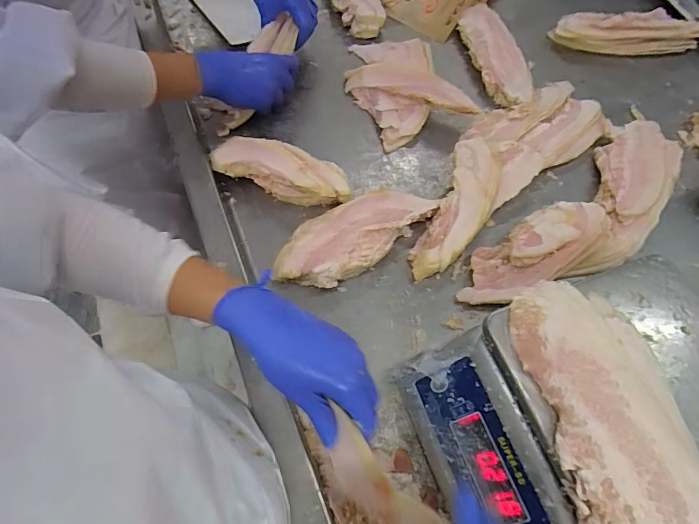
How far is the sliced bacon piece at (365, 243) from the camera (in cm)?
50.3
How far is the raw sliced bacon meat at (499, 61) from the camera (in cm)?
66.8
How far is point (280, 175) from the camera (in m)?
0.52
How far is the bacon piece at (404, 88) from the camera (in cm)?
63.2
